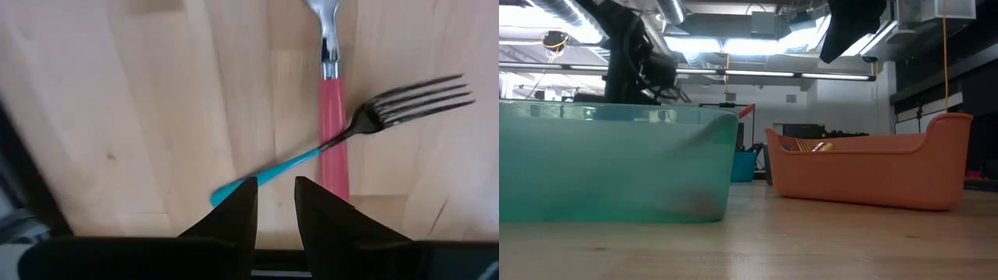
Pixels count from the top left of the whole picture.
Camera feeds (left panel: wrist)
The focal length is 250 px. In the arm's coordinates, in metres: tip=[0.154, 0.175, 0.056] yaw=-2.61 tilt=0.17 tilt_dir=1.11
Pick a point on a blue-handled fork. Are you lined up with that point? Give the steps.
Blue-handled fork: at (290, 163)
Going straight down, the gripper lands at: (282, 129)
Gap right in the picture ≈ 0.007 m
Gap up in the picture ≈ -0.022 m
Picture right, in the arm's axes = (cos(yaw), sin(yaw)) = (cos(-2.61), sin(-2.61)) = (-0.862, -0.507)
Picture up, in the arm's axes = (-sin(yaw), cos(yaw)) = (0.507, -0.862)
Move = gap right * picture right + gap up * picture up = 0.007 * (-0.862, -0.507) + (-0.022) * (0.507, -0.862) = (-0.017, 0.015) m
Goal = tip + move = (0.154, 0.175) + (-0.017, 0.015) = (0.137, 0.190) m
Distance to move = sqrt((-0.017)^2 + 0.015^2) = 0.023 m
Lined up (within 0.02 m)? 0.023 >= 0.02, so no
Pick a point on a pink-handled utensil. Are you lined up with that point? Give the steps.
Pink-handled utensil: at (333, 117)
Going straight down, the gripper lands at: (282, 129)
Gap right in the picture ≈ 0.031 m
Gap up in the picture ≈ 0.015 m
Picture right, in the arm's axes = (cos(yaw), sin(yaw)) = (cos(-2.61), sin(-2.61)) = (-0.862, -0.507)
Picture up, in the arm's axes = (-sin(yaw), cos(yaw)) = (0.507, -0.862)
Move = gap right * picture right + gap up * picture up = 0.031 * (-0.862, -0.507) + 0.015 * (0.507, -0.862) = (-0.019, -0.029) m
Goal = tip + move = (0.154, 0.175) + (-0.019, -0.029) = (0.135, 0.146) m
Distance to move = sqrt((-0.019)^2 + (-0.029)^2) = 0.035 m
Lined up (within 0.02 m)? 0.035 >= 0.02, so no
